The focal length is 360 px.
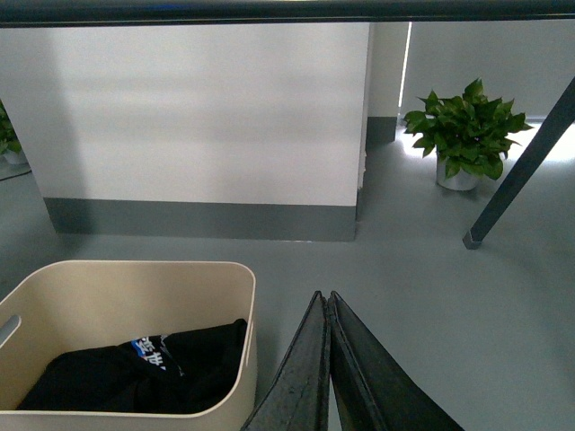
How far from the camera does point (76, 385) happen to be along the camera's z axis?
1.764 ft

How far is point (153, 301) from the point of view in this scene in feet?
1.92

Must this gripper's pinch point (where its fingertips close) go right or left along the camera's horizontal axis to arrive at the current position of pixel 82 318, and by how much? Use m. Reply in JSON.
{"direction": "left", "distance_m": 0.352}

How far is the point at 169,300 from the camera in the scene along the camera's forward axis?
1.912 ft

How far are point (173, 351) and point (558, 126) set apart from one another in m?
0.80

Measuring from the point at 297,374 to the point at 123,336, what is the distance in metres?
0.65

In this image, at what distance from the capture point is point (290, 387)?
66 mm

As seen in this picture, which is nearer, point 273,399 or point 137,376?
point 273,399

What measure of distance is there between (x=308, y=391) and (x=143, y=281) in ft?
1.82

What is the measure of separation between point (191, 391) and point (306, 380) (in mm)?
500

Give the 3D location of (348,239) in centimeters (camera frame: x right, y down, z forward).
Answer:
(17.3, 5.5, 102.4)

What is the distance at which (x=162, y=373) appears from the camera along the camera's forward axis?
573mm

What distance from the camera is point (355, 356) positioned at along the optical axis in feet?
0.24

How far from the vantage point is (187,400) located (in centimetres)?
49.8

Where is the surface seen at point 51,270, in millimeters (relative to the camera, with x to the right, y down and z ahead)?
(-354, 76, 533)

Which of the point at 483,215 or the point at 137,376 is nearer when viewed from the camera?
the point at 137,376

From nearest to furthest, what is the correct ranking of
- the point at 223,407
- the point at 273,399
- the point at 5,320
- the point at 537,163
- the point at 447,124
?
1. the point at 273,399
2. the point at 223,407
3. the point at 5,320
4. the point at 537,163
5. the point at 447,124

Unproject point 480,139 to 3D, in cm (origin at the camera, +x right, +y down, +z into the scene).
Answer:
(66.4, -27.8, 122.5)

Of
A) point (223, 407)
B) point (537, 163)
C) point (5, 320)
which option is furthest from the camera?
point (537, 163)

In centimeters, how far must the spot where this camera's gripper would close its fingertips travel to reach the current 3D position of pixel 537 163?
81.7

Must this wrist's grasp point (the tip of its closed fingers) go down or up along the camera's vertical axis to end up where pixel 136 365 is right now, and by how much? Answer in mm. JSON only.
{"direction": "down", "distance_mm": 213}

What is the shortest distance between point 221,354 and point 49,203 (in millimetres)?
735

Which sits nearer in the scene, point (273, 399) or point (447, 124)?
point (273, 399)

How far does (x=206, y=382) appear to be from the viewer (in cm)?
49.5

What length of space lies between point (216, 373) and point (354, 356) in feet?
1.58

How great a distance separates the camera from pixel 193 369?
22.76 inches

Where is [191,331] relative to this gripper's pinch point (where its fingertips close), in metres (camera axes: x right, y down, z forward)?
(-0.168, 0.165, 0.496)
